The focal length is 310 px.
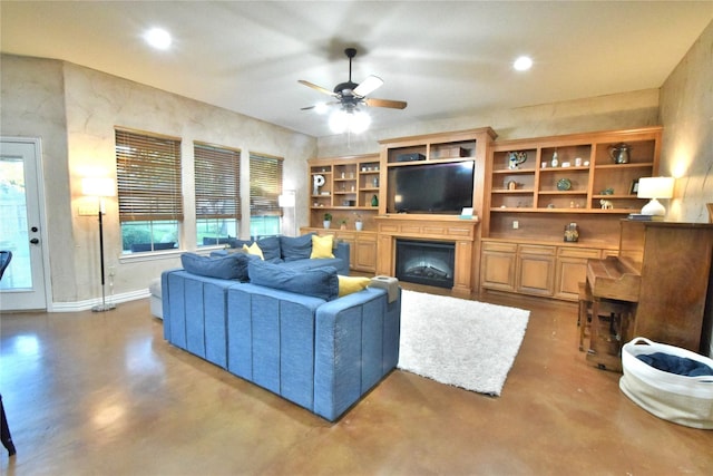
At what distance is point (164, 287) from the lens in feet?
9.82

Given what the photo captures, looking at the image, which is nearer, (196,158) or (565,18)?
(565,18)

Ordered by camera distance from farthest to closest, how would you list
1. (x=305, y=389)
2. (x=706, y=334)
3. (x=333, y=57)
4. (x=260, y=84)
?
(x=260, y=84)
(x=333, y=57)
(x=706, y=334)
(x=305, y=389)

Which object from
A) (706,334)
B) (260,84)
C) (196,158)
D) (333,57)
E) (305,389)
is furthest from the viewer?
(196,158)

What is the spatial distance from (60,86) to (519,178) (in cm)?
642

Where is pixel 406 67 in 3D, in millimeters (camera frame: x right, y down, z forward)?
(587, -2020, 3682)

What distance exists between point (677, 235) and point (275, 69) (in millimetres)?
4237

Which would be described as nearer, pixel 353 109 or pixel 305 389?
pixel 305 389

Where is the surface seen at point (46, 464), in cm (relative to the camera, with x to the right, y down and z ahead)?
(-161, 117, 161)

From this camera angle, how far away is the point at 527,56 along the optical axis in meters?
3.36

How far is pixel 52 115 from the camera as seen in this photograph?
374cm

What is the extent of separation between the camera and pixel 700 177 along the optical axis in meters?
2.84

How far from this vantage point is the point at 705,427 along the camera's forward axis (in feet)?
6.38

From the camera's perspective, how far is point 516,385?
2420 mm

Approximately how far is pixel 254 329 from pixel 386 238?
3.84 meters

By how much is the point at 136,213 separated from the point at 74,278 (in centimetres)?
110

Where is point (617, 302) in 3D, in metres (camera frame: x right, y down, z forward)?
(2.40, 0.59, 2.86)

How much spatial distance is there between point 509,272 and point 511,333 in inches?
64.0

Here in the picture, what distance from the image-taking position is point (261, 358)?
88.8 inches

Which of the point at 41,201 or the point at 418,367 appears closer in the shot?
the point at 418,367

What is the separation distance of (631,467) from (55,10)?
533 cm

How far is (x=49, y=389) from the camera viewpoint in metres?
2.27

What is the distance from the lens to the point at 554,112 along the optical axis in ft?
15.7
